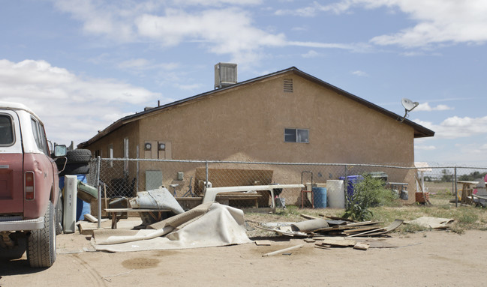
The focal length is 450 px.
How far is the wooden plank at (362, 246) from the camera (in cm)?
762.9
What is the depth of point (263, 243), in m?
8.04
